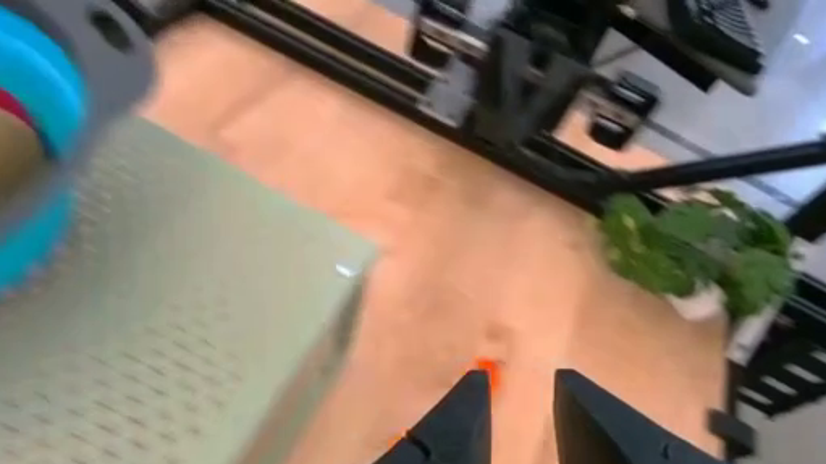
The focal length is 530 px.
**Question:** Which is closer: the blue bowl at (x=13, y=180), the green plant at (x=700, y=249)?
**Answer:** blue bowl

